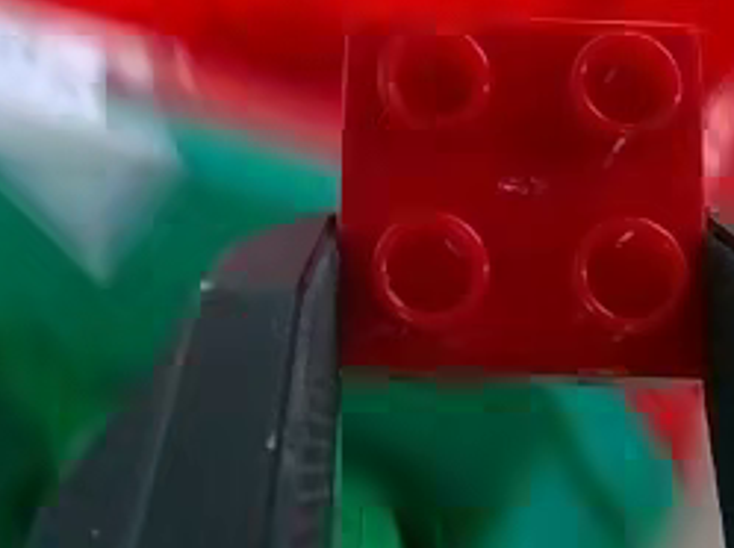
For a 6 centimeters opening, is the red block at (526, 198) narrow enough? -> yes
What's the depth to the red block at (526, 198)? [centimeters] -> 9.4
